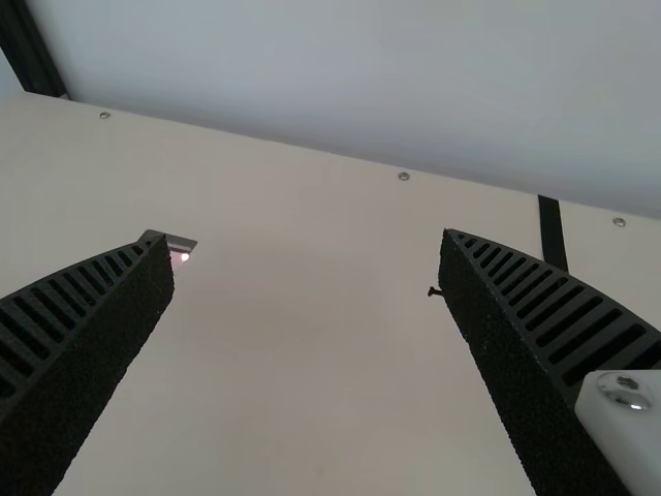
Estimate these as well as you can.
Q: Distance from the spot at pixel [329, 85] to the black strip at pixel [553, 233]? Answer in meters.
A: 0.326 meters
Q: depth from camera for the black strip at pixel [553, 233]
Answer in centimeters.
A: 45.6 centimeters
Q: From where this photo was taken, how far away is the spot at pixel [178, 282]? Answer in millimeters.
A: 394 millimeters
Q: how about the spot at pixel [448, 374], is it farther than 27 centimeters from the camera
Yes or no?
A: yes
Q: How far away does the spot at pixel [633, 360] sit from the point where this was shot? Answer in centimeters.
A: 6.7 centimeters
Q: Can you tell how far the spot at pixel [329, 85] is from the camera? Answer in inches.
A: 20.7 inches
